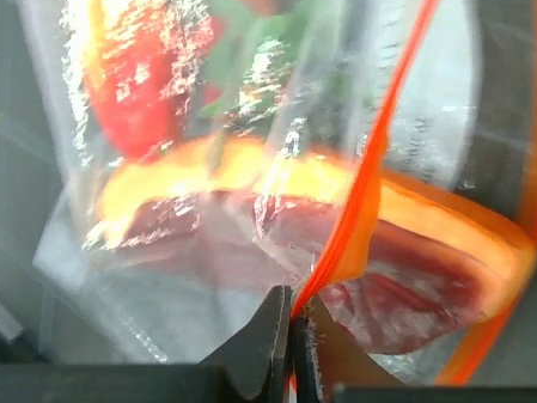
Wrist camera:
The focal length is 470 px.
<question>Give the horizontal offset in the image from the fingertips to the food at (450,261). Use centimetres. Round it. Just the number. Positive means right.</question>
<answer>+5</answer>
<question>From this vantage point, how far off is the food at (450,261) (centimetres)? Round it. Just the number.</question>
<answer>16</answer>
